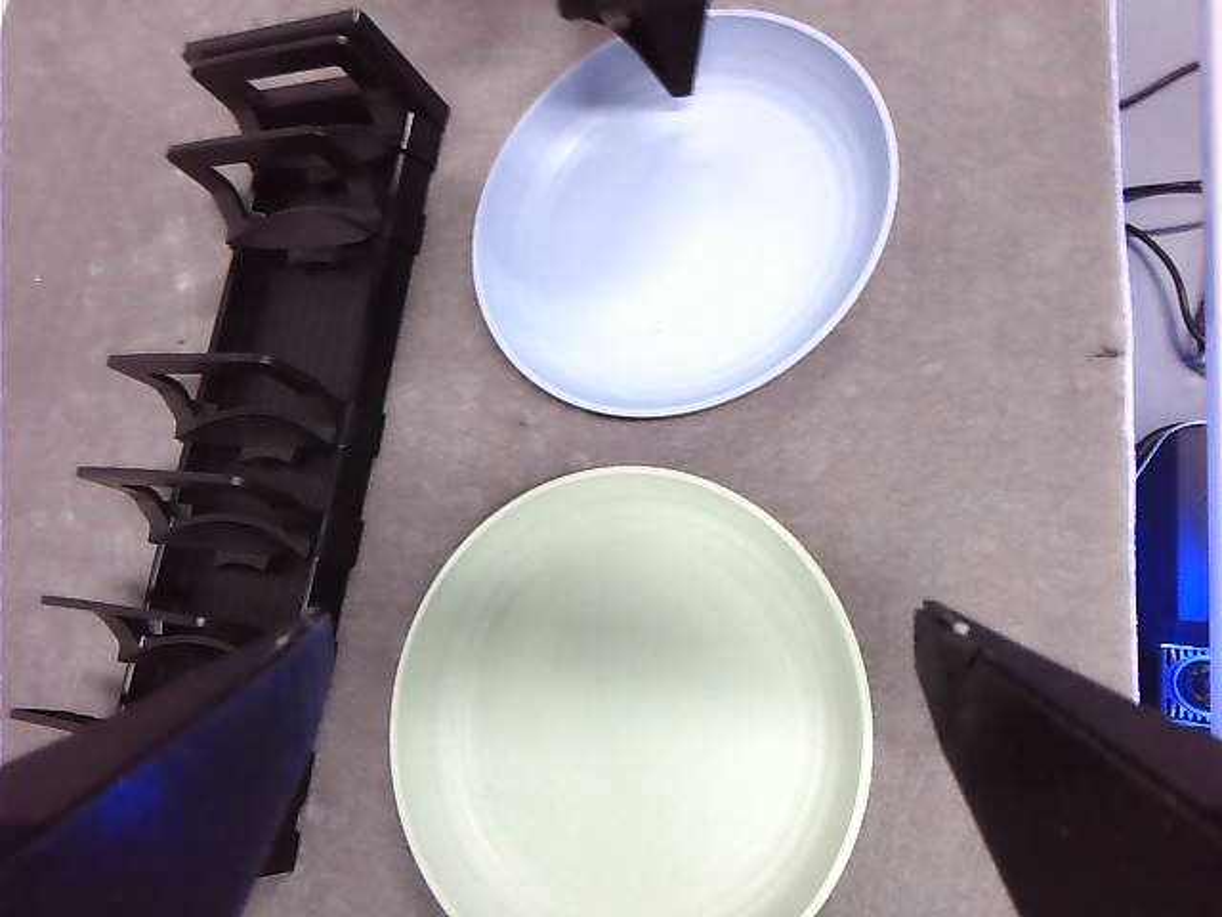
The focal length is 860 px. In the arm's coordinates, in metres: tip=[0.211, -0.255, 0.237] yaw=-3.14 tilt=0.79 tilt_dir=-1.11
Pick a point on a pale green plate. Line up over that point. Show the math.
Pale green plate: pixel (631, 711)
Spot straight below the gripper: (875, 708)
Error right in the image ~ -0.098 m
Error up in the image ~ 0.001 m
Image right, in the arm's axes = (cos(yaw), sin(yaw)) = (cos(-3.14), sin(-3.14)) = (-1.000, -0.002)
Image up, in the arm's axes = (-sin(yaw), cos(yaw)) = (0.002, -1.000)
Move = error right * image right + error up * image up = -0.098 * (-1.000, -0.002) + 0.001 * (0.002, -1.000) = (0.098, -0.001) m
New position = tip + move = (0.211, -0.255) + (0.098, -0.001) = (0.309, -0.256) m
Length of the move = sqrt(0.098**2 + (-0.001)**2) = 0.098 m
Lined up already (within 0.02 m)? 0.098 >= 0.02, so no
